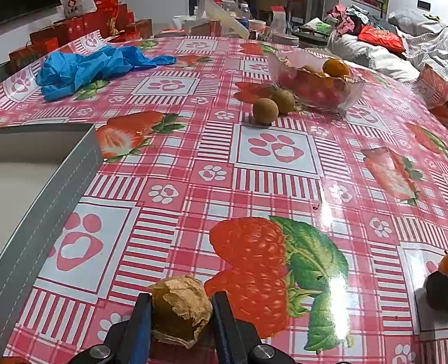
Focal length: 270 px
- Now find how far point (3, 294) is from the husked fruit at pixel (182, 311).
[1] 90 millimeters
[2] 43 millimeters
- 1
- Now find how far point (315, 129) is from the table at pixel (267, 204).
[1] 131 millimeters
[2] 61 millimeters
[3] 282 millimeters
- 1
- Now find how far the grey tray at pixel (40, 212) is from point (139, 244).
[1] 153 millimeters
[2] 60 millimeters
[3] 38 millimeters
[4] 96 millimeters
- 2
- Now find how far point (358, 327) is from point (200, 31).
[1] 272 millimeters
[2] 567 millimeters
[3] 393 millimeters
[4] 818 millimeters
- 4
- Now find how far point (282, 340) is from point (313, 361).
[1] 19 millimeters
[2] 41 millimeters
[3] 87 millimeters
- 1
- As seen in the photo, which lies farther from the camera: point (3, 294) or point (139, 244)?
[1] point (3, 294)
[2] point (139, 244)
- 2
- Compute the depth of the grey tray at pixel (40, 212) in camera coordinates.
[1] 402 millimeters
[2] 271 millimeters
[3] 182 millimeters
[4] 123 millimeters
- 4
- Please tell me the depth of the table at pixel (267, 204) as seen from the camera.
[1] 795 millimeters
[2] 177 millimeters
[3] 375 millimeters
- 2
